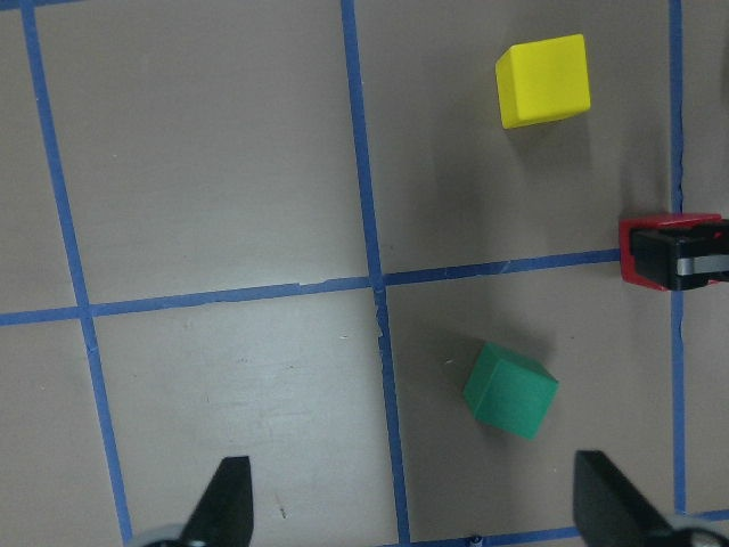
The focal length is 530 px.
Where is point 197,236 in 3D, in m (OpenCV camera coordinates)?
(-0.134, -0.031, 0.417)

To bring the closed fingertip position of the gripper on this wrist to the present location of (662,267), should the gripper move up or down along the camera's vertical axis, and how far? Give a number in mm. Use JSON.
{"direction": "up", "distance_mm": 63}

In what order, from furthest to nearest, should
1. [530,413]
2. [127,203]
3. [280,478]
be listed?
[280,478], [127,203], [530,413]

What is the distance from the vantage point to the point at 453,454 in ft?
1.465

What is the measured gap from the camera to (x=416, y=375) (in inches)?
17.14

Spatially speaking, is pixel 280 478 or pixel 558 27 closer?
pixel 558 27

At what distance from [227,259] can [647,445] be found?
0.383 meters

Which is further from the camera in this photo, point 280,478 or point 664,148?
point 280,478

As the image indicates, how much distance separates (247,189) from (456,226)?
0.166 metres

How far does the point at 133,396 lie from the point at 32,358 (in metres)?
0.087

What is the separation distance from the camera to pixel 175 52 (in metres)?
0.395

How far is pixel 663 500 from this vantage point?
45.4cm

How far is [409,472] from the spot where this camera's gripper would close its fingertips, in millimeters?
310

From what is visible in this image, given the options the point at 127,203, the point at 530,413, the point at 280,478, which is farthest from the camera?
the point at 280,478

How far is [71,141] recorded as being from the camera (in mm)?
405

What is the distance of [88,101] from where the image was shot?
40.1 centimetres

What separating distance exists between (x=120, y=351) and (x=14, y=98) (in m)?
0.210

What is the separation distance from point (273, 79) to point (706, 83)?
329 millimetres

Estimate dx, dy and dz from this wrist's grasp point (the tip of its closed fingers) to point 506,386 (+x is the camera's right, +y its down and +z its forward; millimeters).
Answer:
(89, 24, 225)

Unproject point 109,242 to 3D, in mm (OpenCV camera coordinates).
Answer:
(-203, -26, 417)

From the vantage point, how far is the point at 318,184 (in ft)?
1.349

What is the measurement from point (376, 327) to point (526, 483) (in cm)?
18.8

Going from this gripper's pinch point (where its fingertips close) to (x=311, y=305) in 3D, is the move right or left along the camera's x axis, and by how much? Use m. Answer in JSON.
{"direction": "left", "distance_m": 0.058}

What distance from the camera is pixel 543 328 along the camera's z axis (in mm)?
430

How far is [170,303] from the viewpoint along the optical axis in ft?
1.395

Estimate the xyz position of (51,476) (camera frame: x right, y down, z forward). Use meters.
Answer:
(-0.269, 0.171, 0.448)

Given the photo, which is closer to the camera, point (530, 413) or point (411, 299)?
point (530, 413)
